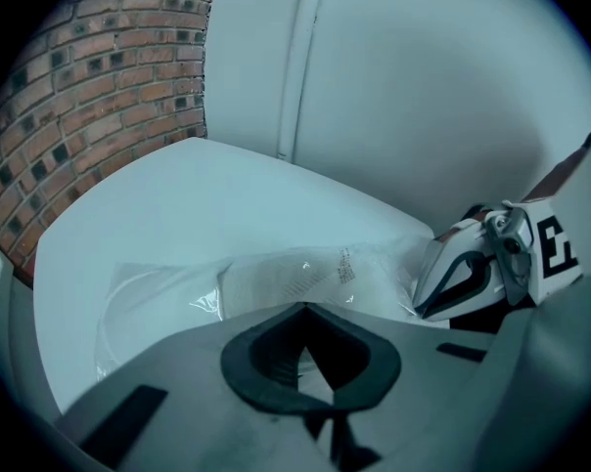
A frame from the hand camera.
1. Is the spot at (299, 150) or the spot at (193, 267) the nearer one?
the spot at (193, 267)
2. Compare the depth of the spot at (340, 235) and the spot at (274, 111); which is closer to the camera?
the spot at (340, 235)
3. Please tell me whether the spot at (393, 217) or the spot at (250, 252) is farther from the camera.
the spot at (393, 217)
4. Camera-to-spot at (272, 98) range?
about 0.309 metres
